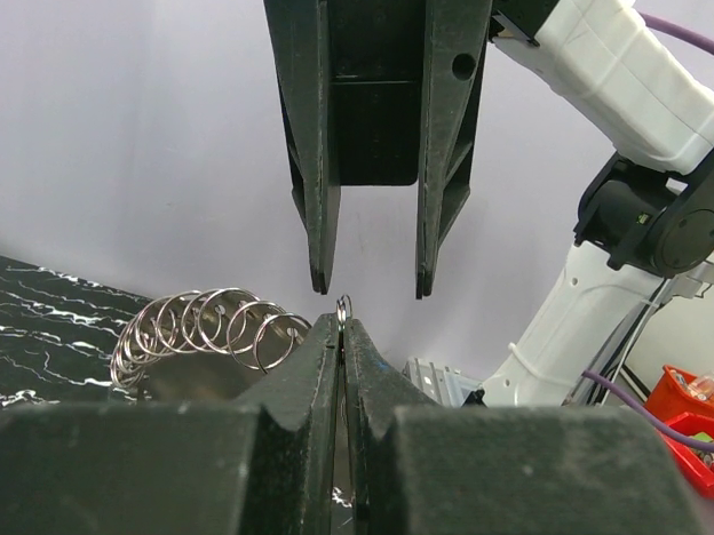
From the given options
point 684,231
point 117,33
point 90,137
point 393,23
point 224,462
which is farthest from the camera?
point 90,137

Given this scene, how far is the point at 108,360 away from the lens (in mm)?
552

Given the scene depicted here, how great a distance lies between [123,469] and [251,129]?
64.0 centimetres

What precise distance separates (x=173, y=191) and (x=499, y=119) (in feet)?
1.571

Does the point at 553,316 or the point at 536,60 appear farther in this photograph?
the point at 553,316

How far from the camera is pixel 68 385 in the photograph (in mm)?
496

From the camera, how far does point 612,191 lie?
389 mm

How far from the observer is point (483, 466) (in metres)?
0.031

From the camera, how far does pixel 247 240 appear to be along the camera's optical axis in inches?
27.11

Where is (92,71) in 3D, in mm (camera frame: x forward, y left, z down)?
(596, 360, -267)

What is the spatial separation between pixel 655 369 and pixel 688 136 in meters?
2.799

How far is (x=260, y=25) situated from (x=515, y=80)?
34.1cm

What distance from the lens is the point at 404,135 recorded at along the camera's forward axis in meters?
0.202

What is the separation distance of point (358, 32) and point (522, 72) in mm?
499

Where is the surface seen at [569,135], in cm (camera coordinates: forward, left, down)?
(62.7, -29.5, -18.4)

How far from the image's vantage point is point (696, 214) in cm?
34.6

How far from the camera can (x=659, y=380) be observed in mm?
2486

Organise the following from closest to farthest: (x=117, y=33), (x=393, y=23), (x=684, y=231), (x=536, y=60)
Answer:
1. (x=393, y=23)
2. (x=536, y=60)
3. (x=684, y=231)
4. (x=117, y=33)

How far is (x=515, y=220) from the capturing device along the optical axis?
2.225ft

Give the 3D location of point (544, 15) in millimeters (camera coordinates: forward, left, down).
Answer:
(260, -108, -146)

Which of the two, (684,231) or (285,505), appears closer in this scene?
(285,505)

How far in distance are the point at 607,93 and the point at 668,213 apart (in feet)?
0.364

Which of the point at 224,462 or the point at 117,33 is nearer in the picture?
the point at 224,462
